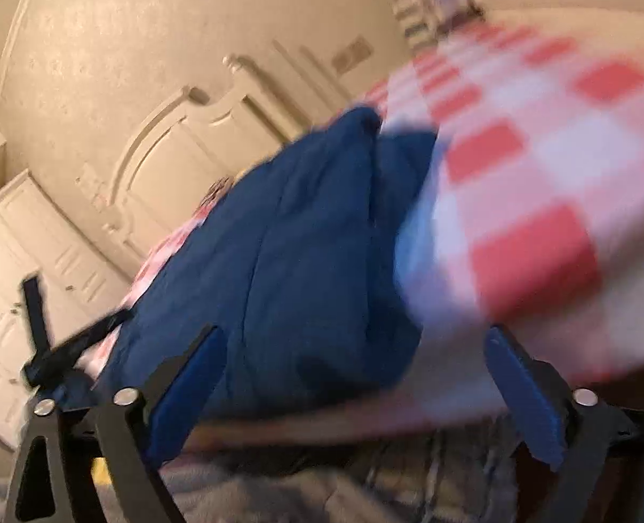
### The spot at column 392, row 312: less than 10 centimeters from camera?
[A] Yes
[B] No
B

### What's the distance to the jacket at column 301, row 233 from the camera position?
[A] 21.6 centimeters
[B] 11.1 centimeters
A

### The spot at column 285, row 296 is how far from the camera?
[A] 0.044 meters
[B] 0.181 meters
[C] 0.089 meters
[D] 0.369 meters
B

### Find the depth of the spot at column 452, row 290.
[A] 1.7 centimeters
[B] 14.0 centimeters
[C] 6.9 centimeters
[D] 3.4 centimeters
B

